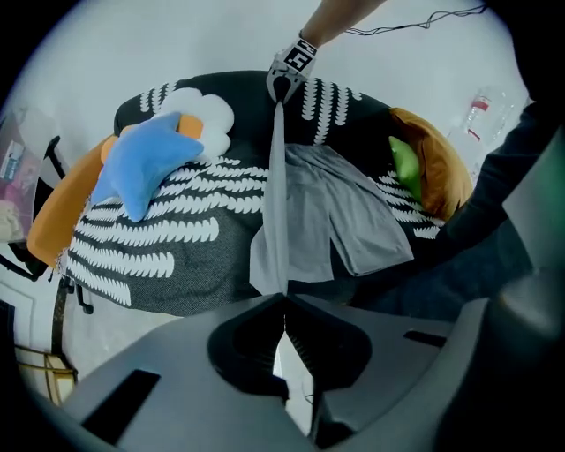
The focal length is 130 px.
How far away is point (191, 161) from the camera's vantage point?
13.48 inches

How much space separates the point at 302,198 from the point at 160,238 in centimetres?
32.3

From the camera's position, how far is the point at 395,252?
249 mm

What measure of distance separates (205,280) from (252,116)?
0.542 metres

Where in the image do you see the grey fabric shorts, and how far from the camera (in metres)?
[340, 216], 0.287 metres

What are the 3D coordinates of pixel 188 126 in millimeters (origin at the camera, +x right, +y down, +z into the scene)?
(-311, -337, 326)

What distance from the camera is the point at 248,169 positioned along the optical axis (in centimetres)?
36.9

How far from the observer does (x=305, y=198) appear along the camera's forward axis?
12.46 inches

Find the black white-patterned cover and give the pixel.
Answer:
(151, 243)

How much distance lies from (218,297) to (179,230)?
0.151 meters

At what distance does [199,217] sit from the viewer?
25.1cm

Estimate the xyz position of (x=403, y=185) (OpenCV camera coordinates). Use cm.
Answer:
(50.7, -17.7, 43.5)

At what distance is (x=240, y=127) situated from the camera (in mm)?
423

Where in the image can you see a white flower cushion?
[207, 110]

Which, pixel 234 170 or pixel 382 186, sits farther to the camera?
pixel 382 186

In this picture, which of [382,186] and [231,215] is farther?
[382,186]

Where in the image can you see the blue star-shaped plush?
(145, 167)

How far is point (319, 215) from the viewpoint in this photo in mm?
284

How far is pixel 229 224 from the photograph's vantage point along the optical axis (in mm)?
247

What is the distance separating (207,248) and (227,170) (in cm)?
24.3

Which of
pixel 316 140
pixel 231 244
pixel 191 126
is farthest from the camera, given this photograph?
pixel 316 140
